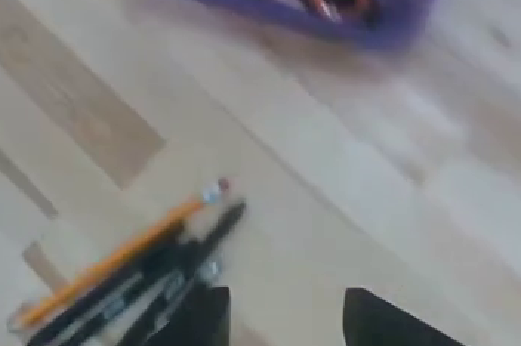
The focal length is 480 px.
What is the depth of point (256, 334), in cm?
31.1
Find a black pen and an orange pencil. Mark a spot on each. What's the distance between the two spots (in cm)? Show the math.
Black pen: at (138, 265), depth ≈ 32.5 cm
Orange pencil: at (209, 195), depth ≈ 32.4 cm
Gap in the image plane ≈ 6.7 cm
Depth gap = 32.5 - 32.4 = 0.1 cm
Total distance = √(gap in the image plane² + depth gap²) = √(6.7² + 0.1²) = 6.7 cm
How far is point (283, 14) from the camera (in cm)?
31.2
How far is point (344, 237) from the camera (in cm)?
30.4
